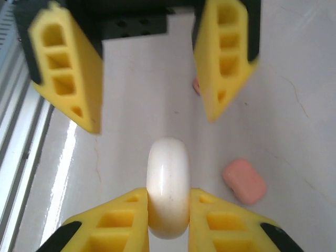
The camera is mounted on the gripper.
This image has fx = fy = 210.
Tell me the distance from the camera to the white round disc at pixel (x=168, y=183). 8.2 cm
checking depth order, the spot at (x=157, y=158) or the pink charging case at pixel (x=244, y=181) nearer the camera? the spot at (x=157, y=158)
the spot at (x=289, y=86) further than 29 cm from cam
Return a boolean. true
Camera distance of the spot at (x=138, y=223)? 6.2 cm
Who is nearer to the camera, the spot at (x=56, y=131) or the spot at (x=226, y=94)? the spot at (x=226, y=94)
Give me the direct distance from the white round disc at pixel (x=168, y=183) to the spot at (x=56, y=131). 26.7 cm
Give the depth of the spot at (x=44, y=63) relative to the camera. 9.9 cm
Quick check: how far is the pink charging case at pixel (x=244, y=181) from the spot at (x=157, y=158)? 22.5 cm
